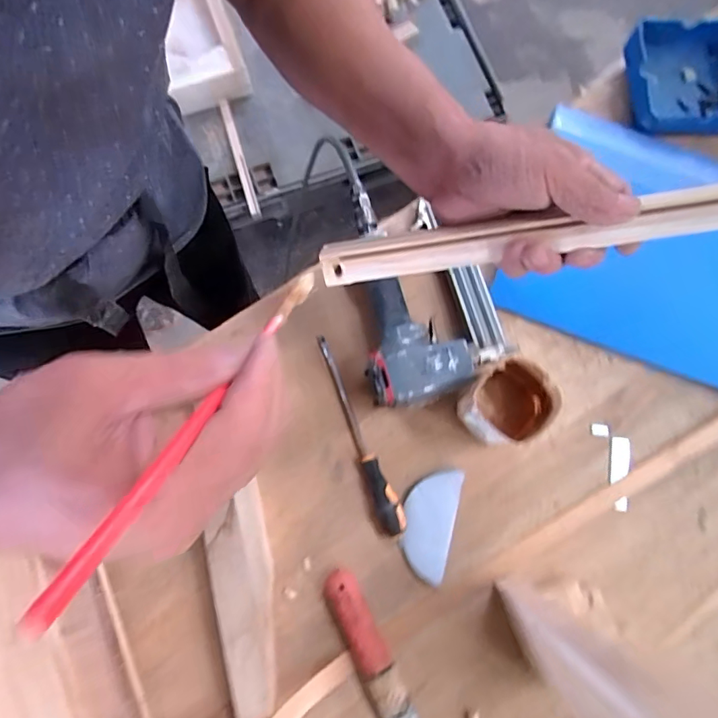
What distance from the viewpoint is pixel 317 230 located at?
55.62 inches

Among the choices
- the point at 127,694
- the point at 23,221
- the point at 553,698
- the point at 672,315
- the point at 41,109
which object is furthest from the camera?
the point at 672,315

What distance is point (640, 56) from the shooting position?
0.584 metres

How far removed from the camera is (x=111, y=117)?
313 millimetres

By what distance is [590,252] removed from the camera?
0.318m

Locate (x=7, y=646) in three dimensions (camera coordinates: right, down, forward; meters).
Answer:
(-0.299, 0.245, 0.412)

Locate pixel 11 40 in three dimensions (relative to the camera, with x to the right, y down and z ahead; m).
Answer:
(-0.163, -0.150, 0.226)

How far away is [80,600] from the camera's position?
437 mm

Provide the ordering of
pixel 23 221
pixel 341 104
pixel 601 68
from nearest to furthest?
pixel 23 221
pixel 341 104
pixel 601 68

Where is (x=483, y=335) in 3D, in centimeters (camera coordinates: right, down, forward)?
(13.8, -2.6, 53.6)

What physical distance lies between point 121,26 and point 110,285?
26.1 cm

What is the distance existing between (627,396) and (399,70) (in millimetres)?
426

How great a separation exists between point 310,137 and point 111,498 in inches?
52.02

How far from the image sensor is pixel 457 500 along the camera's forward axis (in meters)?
0.518

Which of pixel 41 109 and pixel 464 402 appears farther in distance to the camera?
pixel 464 402

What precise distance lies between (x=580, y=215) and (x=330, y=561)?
0.409 metres

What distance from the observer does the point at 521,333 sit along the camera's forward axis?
0.566m

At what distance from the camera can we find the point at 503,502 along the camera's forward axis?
53.5cm

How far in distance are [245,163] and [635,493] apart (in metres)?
1.183

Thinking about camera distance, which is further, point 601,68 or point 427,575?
point 601,68

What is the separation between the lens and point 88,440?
0.167m

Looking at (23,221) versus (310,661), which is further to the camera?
(310,661)
